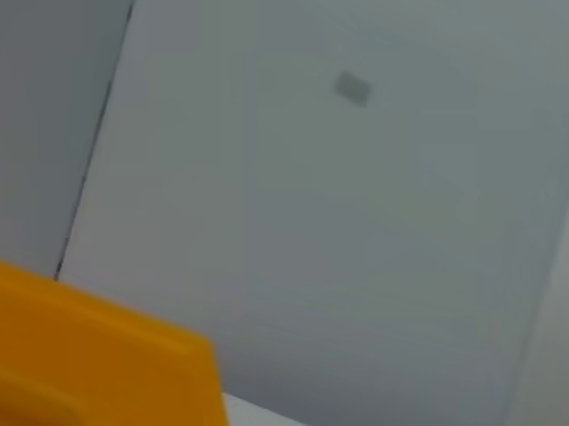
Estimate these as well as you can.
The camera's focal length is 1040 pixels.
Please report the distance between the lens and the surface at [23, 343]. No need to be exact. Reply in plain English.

That's 52 centimeters.

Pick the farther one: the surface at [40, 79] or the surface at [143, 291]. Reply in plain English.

Farther: the surface at [143, 291]

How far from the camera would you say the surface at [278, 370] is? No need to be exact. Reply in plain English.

90 centimeters, roughly.

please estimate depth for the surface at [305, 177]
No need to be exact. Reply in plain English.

Approximately 88 centimeters.

